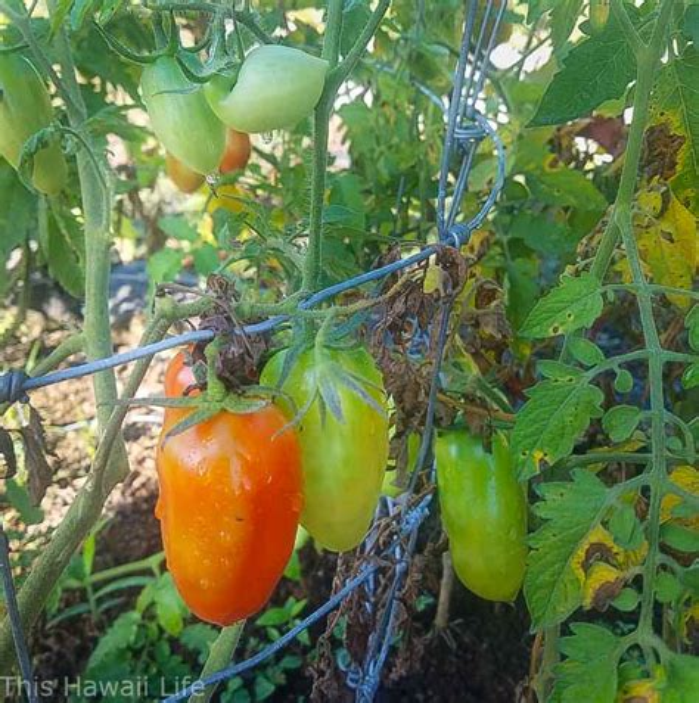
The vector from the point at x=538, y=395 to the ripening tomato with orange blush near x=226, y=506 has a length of 0.13 m.
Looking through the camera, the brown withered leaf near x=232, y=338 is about 0.45 m away.
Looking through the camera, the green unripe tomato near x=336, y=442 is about 0.46 m away.
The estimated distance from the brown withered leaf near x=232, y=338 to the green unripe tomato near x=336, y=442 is 0.05 m.
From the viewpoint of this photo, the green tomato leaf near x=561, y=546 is 0.51 m away.
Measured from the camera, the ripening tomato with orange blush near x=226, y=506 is 0.45 m away.
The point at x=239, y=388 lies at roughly 0.45 m from the camera.
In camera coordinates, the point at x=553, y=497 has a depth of 0.51 m.
